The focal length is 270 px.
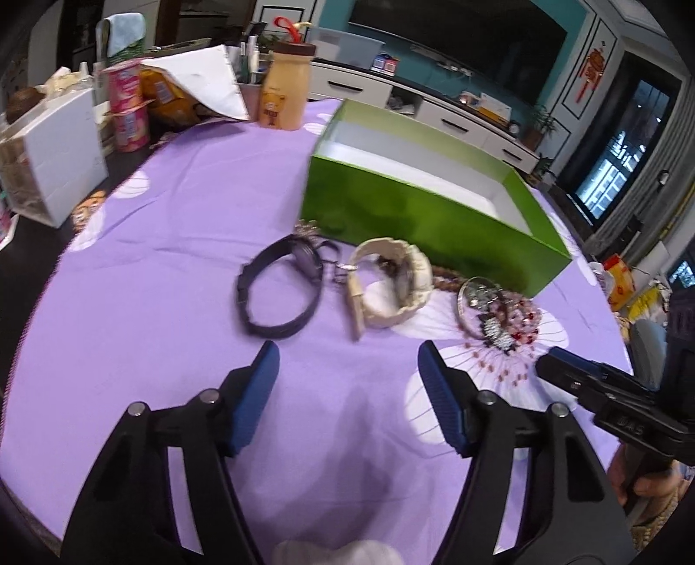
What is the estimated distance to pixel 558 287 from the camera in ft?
0.99

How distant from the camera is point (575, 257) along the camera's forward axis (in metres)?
0.40

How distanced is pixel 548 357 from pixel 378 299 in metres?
0.14

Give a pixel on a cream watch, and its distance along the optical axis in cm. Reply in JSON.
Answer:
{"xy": [387, 283], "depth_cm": 21.7}

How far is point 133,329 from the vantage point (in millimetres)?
132

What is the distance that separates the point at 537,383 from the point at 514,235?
5.59 inches

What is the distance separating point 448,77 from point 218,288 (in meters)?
2.27

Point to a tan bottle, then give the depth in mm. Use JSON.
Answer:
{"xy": [285, 87], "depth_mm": 298}

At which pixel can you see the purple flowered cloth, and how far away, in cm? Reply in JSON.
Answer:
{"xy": [174, 348], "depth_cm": 13.6}

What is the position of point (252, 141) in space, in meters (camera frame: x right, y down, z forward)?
(-0.125, -0.177, 0.306)

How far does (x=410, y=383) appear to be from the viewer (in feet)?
0.55

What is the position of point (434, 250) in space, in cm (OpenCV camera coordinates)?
(7.7, -2.2, 22.8)

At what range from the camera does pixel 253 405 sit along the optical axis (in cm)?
8.2

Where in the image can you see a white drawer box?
(48, 161)

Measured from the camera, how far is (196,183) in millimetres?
230

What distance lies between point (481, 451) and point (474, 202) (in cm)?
37.9

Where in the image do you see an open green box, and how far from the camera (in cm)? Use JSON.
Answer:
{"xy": [417, 213], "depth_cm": 20.0}

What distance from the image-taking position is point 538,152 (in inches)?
74.89

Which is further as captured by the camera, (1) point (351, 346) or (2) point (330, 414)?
(1) point (351, 346)

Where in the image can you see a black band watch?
(282,287)

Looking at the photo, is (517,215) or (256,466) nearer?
(256,466)

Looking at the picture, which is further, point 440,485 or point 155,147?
point 155,147

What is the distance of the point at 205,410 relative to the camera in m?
0.07
